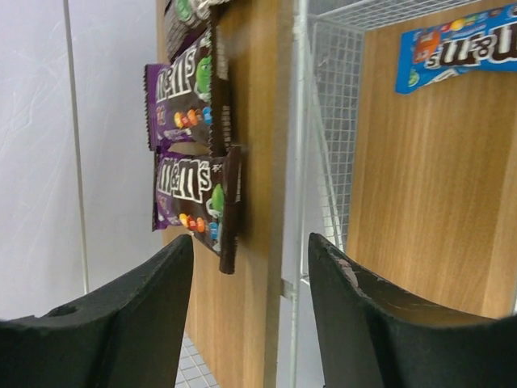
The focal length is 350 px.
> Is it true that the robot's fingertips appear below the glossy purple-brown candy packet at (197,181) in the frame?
Yes.
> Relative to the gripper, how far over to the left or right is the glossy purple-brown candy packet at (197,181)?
To line the gripper up with the glossy purple-brown candy packet at (197,181), it needs to move 2.8 centimetres left.
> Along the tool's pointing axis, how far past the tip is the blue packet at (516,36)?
Ignoring sideways offset, the blue packet at (516,36) is ahead of the fingertips along the gripper's axis by 16.7 centimetres.
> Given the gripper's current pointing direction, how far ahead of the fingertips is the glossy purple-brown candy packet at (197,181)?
To be level with the glossy purple-brown candy packet at (197,181), the gripper must still advance 4.2 centimetres.
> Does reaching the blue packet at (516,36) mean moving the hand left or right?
From the hand's current position, the blue packet at (516,36) is to the right.
